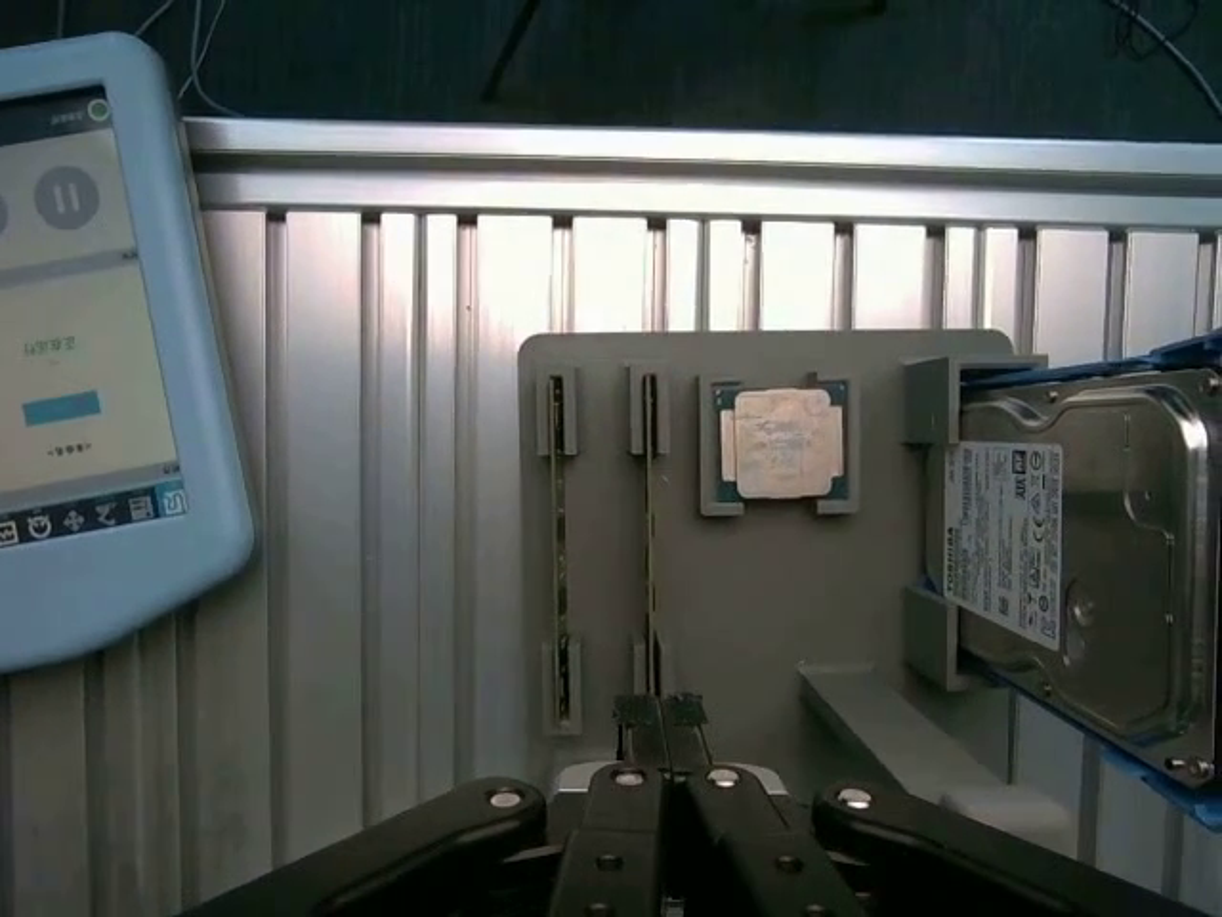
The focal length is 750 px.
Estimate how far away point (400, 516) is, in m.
0.319
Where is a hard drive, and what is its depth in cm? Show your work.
Pixel: (1075, 491)
Edges: (1072, 718), (1075, 378)
Size in the image = √((1075 - 1072)² + (718 - 378)²) = 340 px
Actual size ≈ 9.9 cm
Depth = focal length · actual size / size in the image = 750 · 9.9 / 340 = 21.8 cm
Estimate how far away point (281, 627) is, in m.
0.319
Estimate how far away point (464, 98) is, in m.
1.111
